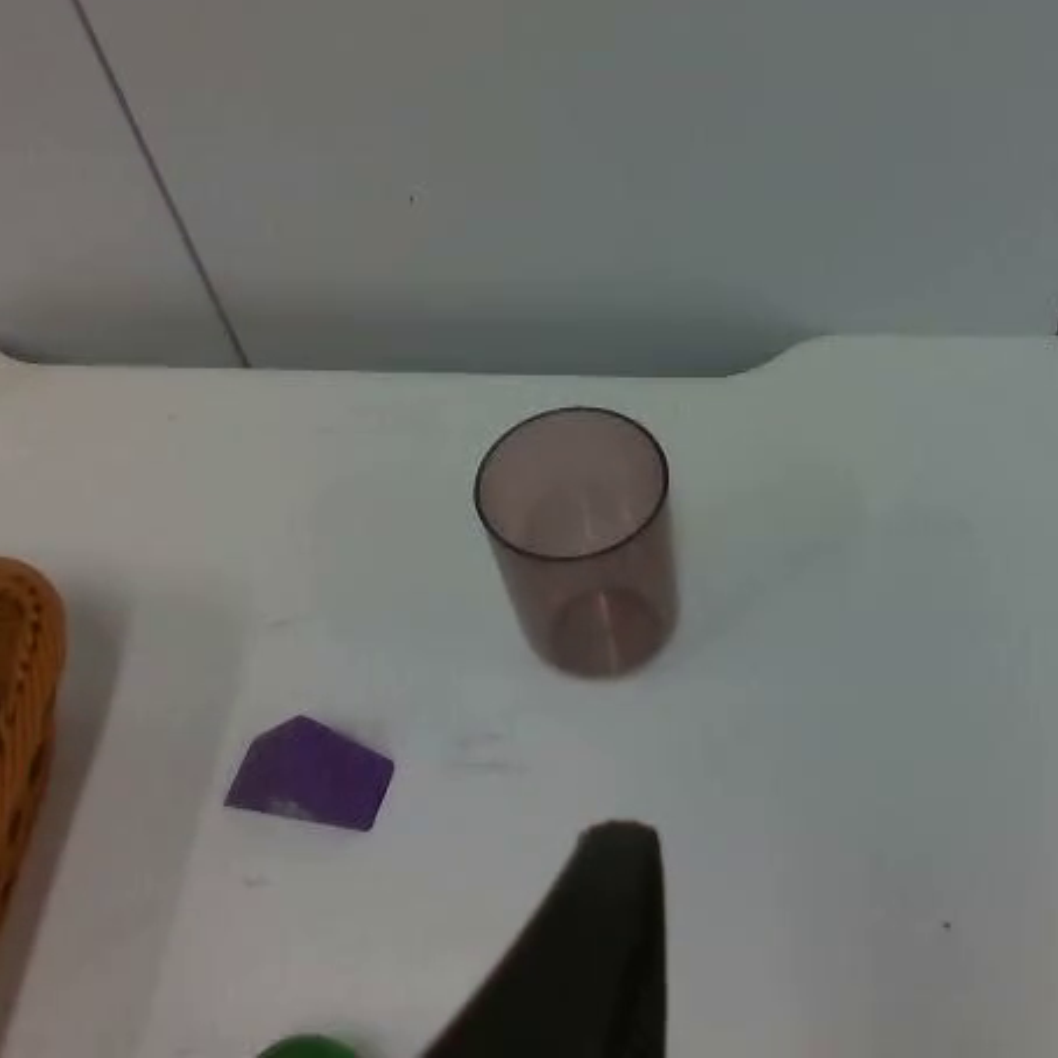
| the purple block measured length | 2.3 inches |
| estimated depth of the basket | 20.9 inches |
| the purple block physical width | 1.4 inches |
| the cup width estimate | 2.5 inches |
